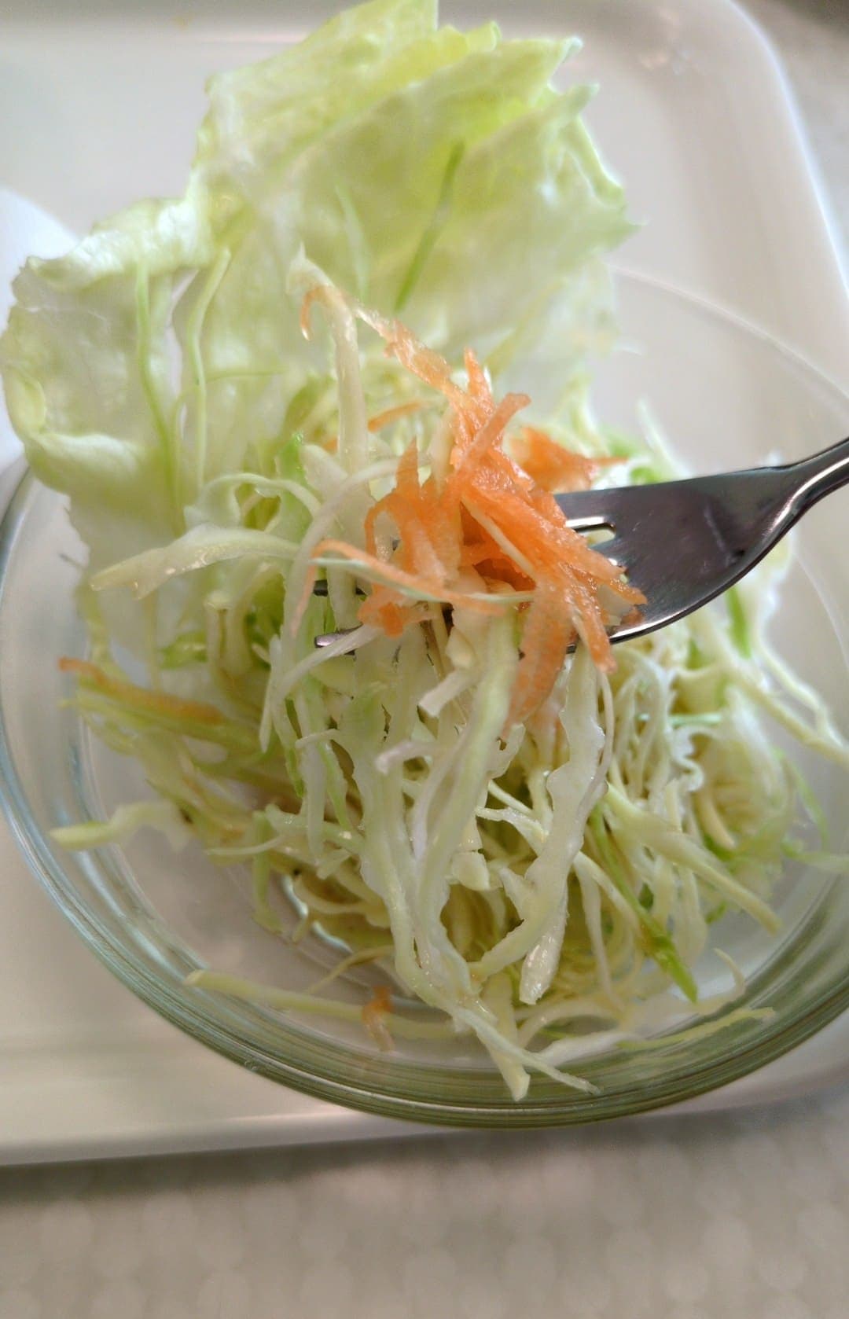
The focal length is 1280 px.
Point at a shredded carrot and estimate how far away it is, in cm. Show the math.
Pixel: (486, 528)
Edge pixels: (317, 290), (558, 670)
Size in pixels = sqrt((558 - 317)^2 + (670 - 290)^2) = 450 px
Actual size: about 6.0 cm
Distance = focal length * actual size / size in pixels = 1280 * 6.0 / 450 = 17.1 cm
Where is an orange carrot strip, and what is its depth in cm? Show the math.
Pixel: (142, 694)
Edge pixels: (60, 665), (224, 721)
Size in pixels = sqrt((224 - 60)^2 + (721 - 665)^2) = 173 px
Actual size: about 2.8 cm
Distance = focal length * actual size / size in pixels = 1280 * 2.8 / 173 = 20.7 cm
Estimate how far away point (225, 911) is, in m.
0.208
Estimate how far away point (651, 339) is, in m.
0.270
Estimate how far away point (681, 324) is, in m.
0.267
